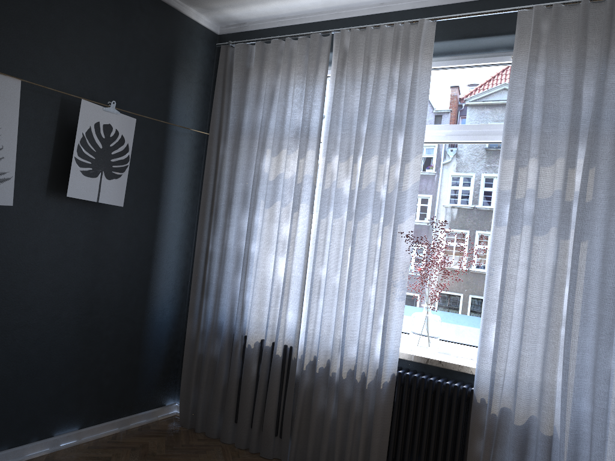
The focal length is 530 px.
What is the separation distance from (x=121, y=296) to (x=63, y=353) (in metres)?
0.52

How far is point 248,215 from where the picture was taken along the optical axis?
363cm

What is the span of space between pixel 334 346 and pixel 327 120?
4.63ft

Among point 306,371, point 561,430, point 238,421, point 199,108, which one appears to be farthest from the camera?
point 199,108

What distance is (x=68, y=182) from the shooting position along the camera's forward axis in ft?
10.3

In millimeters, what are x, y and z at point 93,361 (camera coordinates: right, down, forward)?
(-1376, 785, 3421)

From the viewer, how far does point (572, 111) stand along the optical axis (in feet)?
8.63

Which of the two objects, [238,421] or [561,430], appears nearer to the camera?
[561,430]

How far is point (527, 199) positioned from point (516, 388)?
96cm

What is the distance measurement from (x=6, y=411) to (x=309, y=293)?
1832mm

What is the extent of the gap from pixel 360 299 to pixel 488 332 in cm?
76

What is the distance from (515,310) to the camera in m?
2.74

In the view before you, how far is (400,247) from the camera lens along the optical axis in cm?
305

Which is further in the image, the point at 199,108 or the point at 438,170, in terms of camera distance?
the point at 199,108

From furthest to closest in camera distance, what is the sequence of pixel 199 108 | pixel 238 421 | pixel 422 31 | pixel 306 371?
pixel 199 108, pixel 238 421, pixel 306 371, pixel 422 31

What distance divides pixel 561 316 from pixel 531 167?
769mm

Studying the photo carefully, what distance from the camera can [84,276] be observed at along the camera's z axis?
3.31 meters

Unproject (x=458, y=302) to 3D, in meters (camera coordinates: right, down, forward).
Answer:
(0.93, 0.39, 3.27)

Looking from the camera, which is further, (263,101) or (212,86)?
(212,86)

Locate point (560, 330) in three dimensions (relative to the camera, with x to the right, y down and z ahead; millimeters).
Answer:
(1230, 445, 2588)

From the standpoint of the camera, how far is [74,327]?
3277mm

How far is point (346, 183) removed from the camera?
10.7 feet

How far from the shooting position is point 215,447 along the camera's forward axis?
353cm
